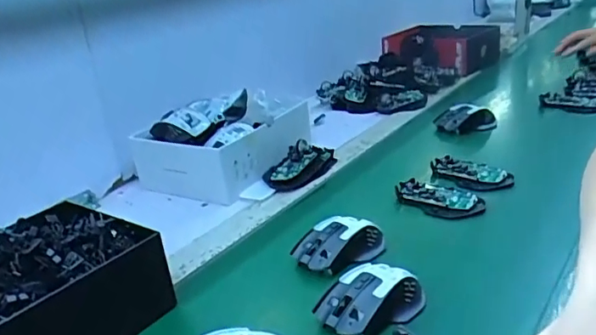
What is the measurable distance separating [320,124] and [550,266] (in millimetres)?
517

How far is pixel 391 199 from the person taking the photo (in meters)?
0.71

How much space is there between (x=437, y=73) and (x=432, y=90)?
2.80 inches

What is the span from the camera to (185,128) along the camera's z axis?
2.649ft

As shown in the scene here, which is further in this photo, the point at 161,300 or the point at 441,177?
the point at 441,177

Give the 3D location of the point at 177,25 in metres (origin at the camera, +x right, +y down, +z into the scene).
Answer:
(-0.363, -0.424, 1.583)

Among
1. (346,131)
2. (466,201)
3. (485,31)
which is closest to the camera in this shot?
(466,201)

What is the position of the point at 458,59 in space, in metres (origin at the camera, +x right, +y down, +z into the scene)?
(0.368, -0.246, 1.208)

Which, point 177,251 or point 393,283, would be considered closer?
point 393,283

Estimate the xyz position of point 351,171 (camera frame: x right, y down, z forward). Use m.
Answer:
(0.085, 0.006, 0.849)

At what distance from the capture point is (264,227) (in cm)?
67.0

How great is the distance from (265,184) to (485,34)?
0.71 metres

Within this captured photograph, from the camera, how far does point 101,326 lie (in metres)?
0.50

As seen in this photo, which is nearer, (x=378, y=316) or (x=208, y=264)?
(x=378, y=316)

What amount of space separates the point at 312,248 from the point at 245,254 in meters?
0.09

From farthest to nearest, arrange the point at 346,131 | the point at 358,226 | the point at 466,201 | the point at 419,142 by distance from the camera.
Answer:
the point at 346,131, the point at 419,142, the point at 466,201, the point at 358,226

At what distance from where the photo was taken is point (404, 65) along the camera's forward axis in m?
1.21

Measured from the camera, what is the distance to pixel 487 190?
694 mm

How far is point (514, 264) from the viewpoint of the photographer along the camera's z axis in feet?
2.12

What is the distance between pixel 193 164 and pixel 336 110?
1.445 feet

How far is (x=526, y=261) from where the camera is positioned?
25.25 inches

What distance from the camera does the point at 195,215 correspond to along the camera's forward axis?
75.4 cm

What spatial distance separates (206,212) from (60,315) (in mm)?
305
